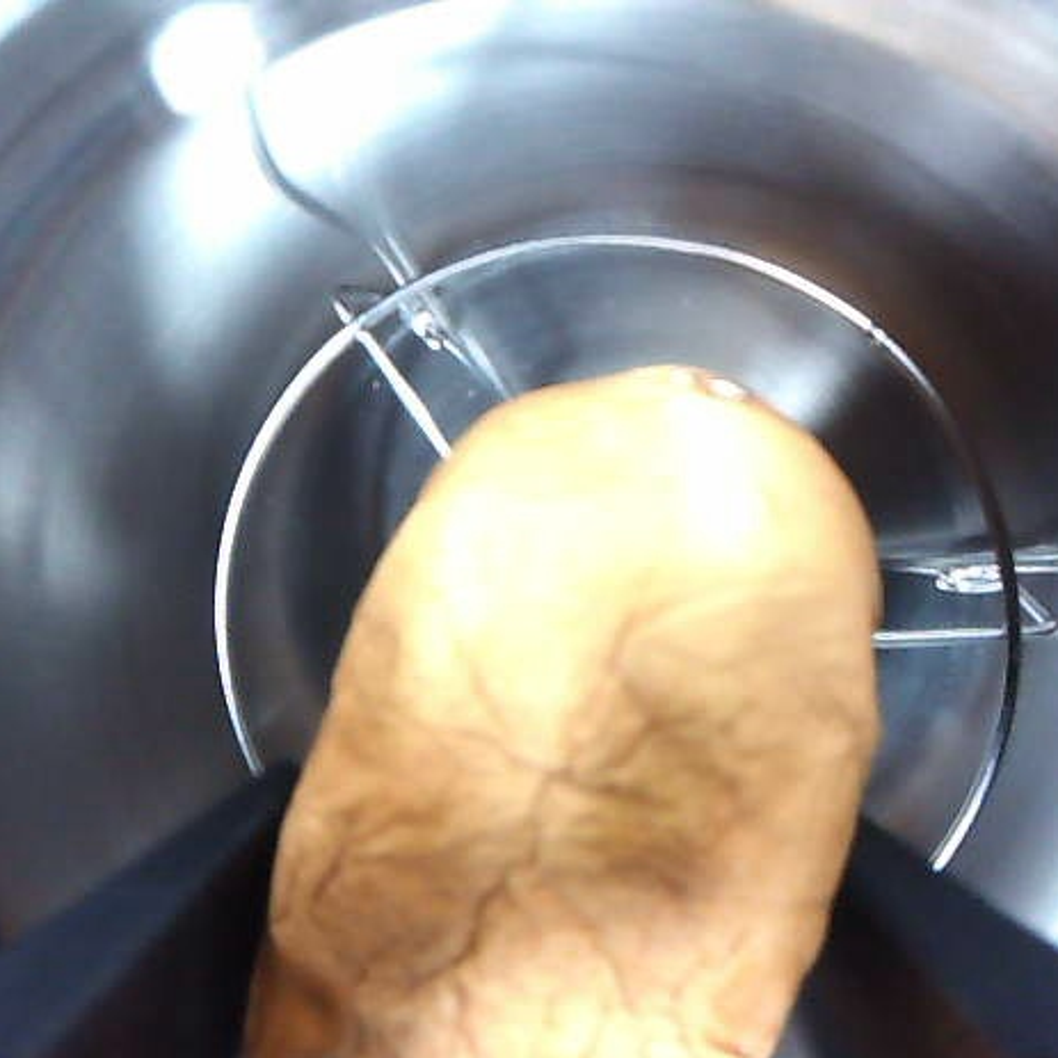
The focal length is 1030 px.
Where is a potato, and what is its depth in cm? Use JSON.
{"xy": [574, 757], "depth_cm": 7.7}
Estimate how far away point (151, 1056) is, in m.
0.083
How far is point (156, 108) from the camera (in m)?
0.129
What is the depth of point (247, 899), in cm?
10.1
